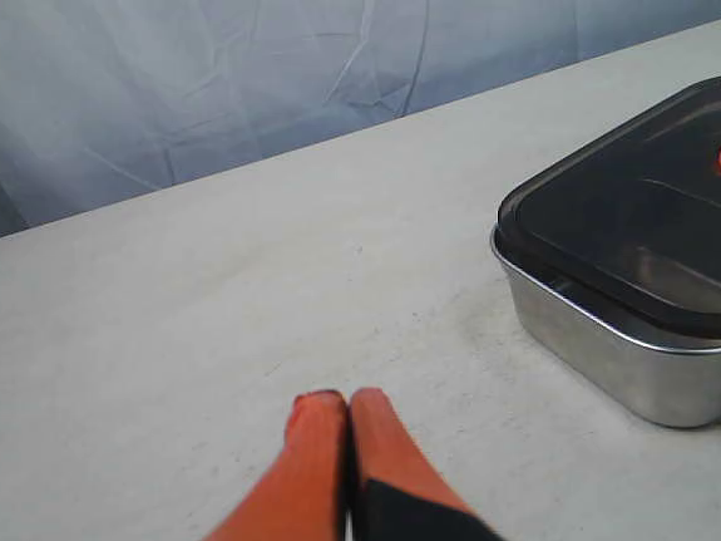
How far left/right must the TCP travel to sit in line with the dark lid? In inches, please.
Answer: 5.2 inches right.
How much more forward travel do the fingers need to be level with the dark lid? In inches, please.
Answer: Approx. 7.8 inches.
